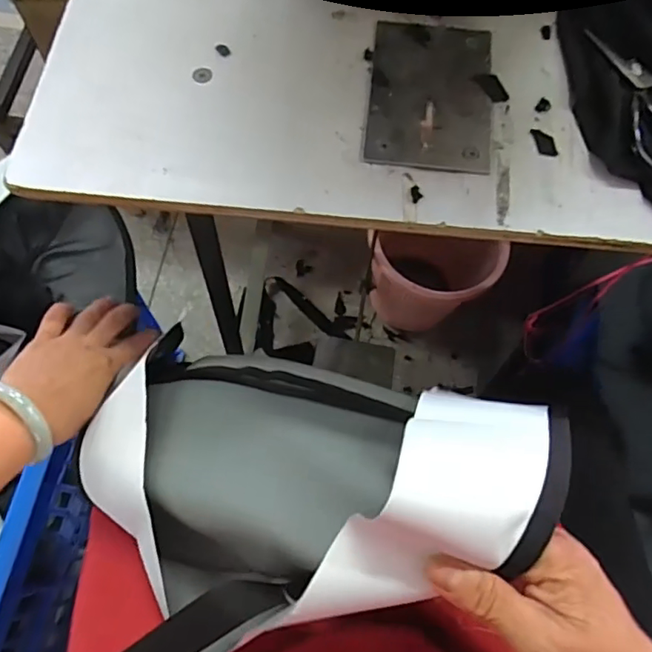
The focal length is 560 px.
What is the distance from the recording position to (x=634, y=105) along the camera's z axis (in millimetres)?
418

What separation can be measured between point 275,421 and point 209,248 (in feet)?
0.94

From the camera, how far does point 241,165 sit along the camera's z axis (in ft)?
1.35

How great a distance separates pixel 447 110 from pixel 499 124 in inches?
1.60

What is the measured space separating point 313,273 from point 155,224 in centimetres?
35.3

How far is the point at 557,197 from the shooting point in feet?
1.31

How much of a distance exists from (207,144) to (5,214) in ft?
1.18

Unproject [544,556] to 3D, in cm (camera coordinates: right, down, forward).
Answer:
(10.6, 11.1, 26.9)

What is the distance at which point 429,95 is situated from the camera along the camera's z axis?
0.43m

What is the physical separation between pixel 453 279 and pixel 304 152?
73.1 centimetres

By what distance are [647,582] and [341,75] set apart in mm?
485

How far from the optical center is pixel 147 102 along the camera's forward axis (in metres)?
0.42

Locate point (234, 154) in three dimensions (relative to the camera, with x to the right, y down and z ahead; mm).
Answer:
(-68, -128, 415)

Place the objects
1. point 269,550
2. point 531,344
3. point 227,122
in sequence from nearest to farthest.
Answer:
point 269,550 → point 227,122 → point 531,344

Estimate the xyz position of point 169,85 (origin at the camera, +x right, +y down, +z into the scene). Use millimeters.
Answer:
(-122, -187, 432)

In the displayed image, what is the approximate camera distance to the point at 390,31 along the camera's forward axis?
45.3 centimetres

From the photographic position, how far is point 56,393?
1.390ft

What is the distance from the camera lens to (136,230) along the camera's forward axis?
1.17m

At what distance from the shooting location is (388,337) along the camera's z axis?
3.565 feet

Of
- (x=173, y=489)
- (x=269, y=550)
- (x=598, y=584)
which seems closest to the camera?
(x=598, y=584)

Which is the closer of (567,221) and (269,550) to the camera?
(269,550)

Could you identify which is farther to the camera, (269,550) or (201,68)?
(201,68)
